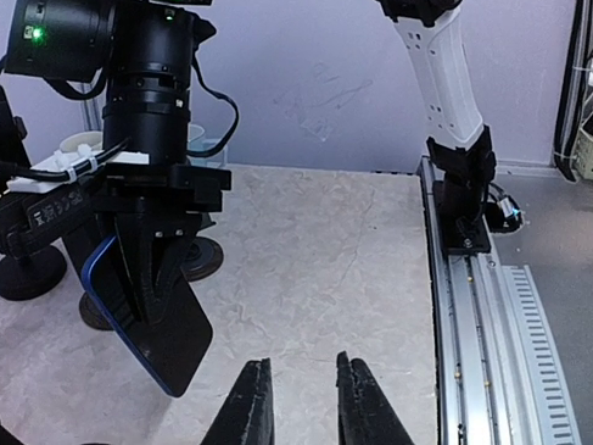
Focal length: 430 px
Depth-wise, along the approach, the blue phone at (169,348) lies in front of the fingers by 13.1 centimetres.
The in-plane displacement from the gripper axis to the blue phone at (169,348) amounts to 9.3 centimetres left and 15.4 centimetres down.
